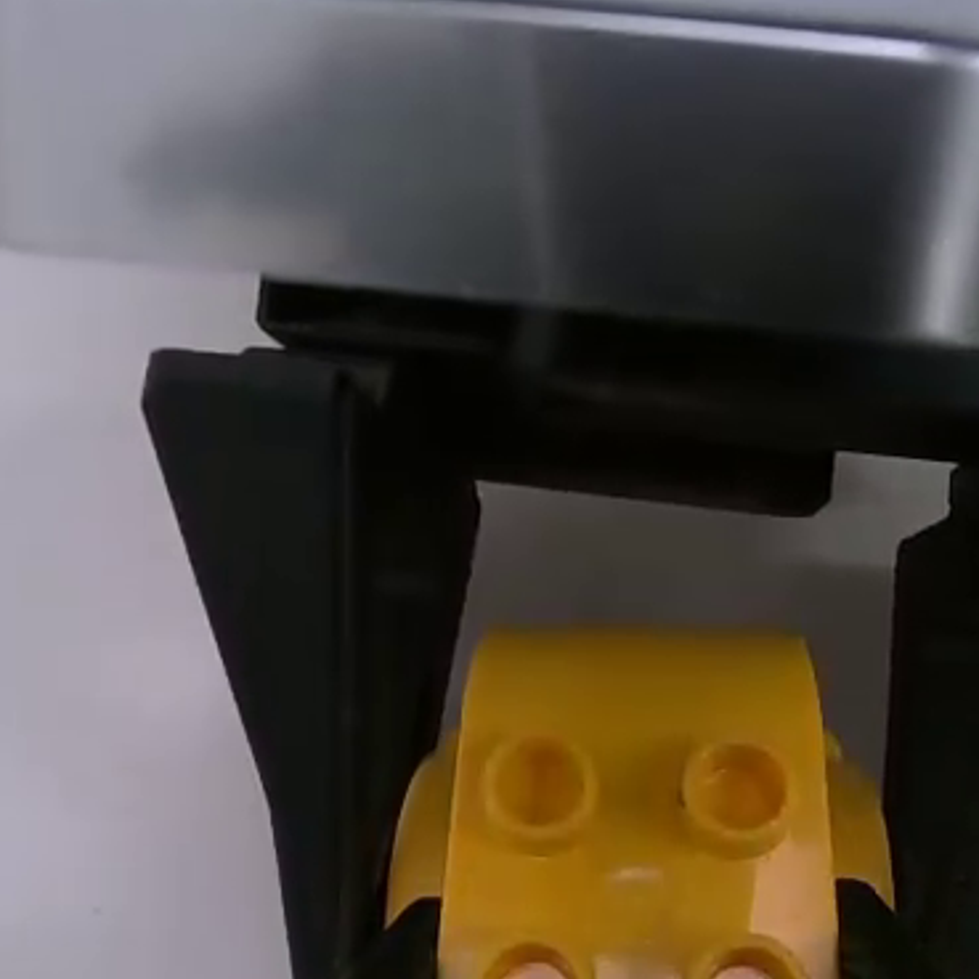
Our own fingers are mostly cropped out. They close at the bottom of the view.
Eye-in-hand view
(1) Robot, how far up or down in your own frame do you need to shift to line up with the yellow block at [638, 834]? In centimetres, please. Reply in plain English.
Solution: In the eye-in-hand camera, the up/down gap between the gripper's aim and the yellow block at [638, 834] is 1.4 centimetres up.
